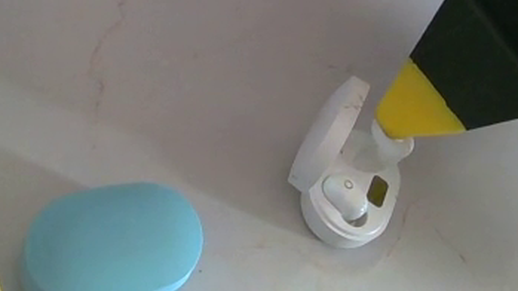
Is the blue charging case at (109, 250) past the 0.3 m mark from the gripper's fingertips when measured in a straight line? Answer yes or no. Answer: No.
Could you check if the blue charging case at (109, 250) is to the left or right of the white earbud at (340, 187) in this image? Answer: Left.
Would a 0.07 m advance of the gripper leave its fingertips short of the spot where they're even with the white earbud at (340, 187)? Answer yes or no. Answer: Yes.
